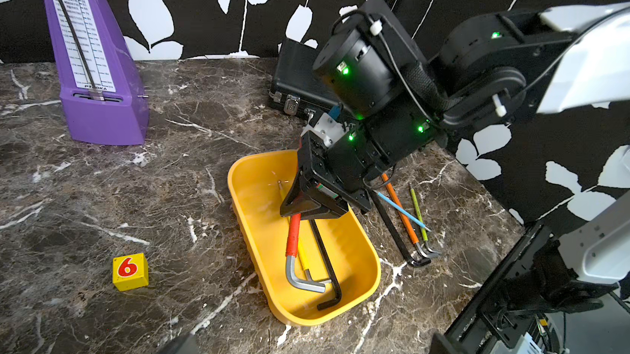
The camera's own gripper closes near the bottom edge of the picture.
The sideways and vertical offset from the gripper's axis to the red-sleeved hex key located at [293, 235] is 1.1 inches left and 3.1 inches down.
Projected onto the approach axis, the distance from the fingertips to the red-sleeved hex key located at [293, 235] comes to 7.4 inches.
